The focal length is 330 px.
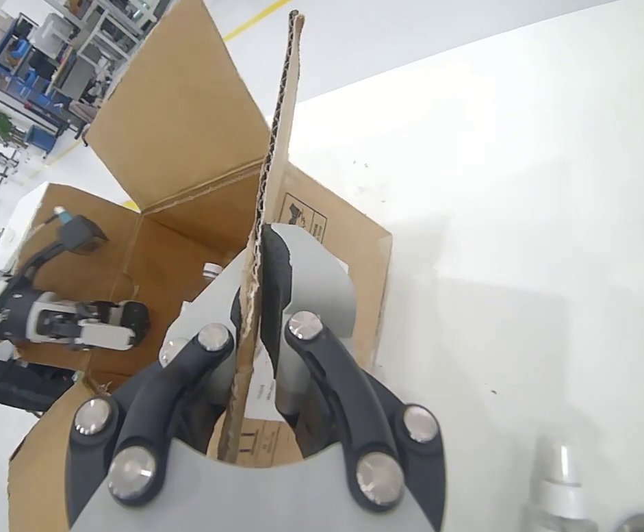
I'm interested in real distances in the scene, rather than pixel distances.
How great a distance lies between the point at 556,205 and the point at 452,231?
8.8cm

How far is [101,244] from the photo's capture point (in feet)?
1.147

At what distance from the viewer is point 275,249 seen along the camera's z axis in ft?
0.354

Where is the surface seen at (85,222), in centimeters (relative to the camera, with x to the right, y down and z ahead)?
(-25.8, -4.7, 31.8)

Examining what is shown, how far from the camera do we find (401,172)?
0.412 m

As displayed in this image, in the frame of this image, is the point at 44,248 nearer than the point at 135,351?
Yes

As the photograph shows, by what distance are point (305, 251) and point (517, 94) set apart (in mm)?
375

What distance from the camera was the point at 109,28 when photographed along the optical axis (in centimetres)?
392.6

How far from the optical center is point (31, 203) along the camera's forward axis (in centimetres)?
167.8

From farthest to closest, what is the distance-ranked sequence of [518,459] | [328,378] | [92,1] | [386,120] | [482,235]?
[92,1]
[386,120]
[482,235]
[518,459]
[328,378]

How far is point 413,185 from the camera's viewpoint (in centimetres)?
39.7

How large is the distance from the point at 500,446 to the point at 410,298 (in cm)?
14.3

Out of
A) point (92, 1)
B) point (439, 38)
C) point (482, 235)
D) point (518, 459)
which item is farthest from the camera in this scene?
point (92, 1)

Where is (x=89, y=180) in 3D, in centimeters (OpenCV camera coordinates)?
(-256.2, -94.1, 319.4)

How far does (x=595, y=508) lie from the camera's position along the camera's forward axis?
0.236m

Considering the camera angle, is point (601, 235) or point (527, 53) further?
point (527, 53)

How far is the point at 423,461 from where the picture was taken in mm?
69

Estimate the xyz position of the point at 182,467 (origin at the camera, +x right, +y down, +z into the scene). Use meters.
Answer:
(-0.025, 0.037, 0.058)

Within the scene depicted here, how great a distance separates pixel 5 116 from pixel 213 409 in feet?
25.195

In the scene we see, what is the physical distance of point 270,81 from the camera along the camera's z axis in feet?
5.974

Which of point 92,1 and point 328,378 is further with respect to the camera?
point 92,1

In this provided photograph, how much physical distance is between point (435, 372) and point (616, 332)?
137 mm

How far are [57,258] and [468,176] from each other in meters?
0.462
